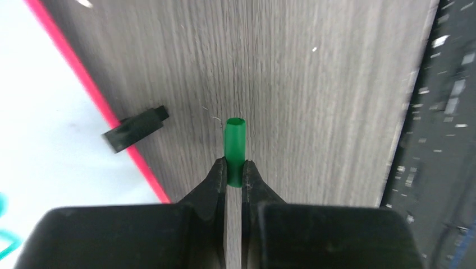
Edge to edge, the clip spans 1.4 cm.
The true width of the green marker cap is 1.2 cm.
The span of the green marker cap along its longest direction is 4.1 cm.
